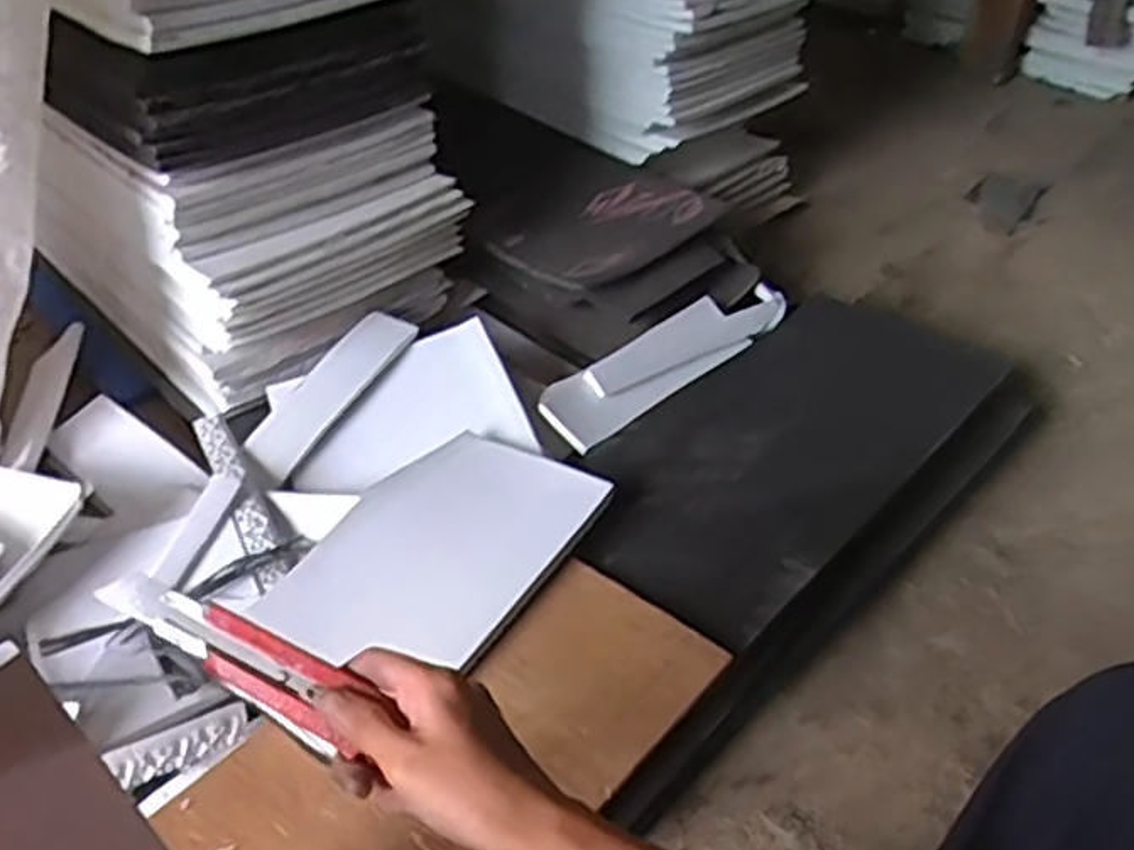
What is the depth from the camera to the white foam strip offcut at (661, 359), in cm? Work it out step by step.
Edges: (553, 429), (771, 287)
Physical span across the view ~ 28.2 cm
Span in the image = sqrt((771 - 553)**2 + (429 - 287)**2) = 260 px
Focal length ~ 990 px
Depth = focal length * physical span / span in the image = 990 * 28.2 / 260 = 107.4 cm
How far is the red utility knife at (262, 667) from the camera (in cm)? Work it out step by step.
Edges: (112, 585), (355, 756)
Physical span across the view ~ 13.2 cm
Span in the image = sqrt((355 - 112)**2 + (756 - 585)**2) = 297 px
Depth = focal length * physical span / span in the image = 990 * 13.2 / 297 = 44.0 cm
